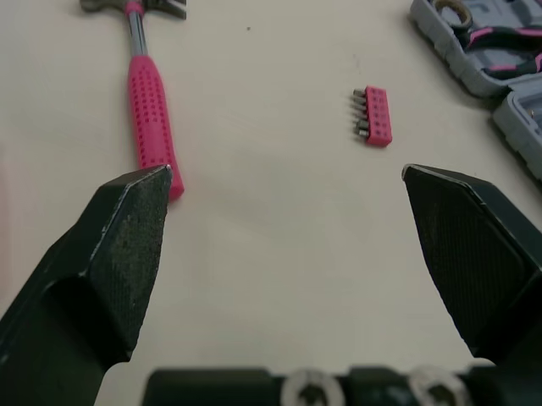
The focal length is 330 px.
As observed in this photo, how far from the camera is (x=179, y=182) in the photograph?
0.183 m

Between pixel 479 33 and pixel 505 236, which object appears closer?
pixel 505 236

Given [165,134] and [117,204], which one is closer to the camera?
[117,204]

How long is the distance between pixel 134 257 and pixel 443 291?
0.070 meters

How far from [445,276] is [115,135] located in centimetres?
19.6

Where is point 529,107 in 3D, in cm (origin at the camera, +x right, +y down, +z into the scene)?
(21.6, -8.0, 27.5)

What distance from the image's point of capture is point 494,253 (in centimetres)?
6.0

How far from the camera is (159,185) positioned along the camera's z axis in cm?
8.9

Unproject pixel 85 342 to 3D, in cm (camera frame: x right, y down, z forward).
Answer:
(-3.4, 2.5, 5.9)

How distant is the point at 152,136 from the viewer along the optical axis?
0.621ft

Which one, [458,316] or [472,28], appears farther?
[472,28]

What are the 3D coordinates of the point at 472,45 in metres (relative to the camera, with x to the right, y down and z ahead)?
(0.177, -0.140, 0.290)

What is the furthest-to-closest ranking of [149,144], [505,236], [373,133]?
[373,133] → [149,144] → [505,236]

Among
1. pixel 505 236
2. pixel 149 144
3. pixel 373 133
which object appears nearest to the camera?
pixel 505 236

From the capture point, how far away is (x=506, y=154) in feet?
0.869

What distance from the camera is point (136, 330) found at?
6.9 centimetres

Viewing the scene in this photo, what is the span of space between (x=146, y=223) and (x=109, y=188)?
12 mm

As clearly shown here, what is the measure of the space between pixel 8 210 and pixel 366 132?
0.227 meters

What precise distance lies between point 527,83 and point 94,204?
0.342 m

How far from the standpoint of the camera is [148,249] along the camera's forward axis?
7.7cm

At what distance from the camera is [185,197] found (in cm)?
19.1

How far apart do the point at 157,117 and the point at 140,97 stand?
1.9 cm

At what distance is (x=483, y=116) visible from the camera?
11.19 inches
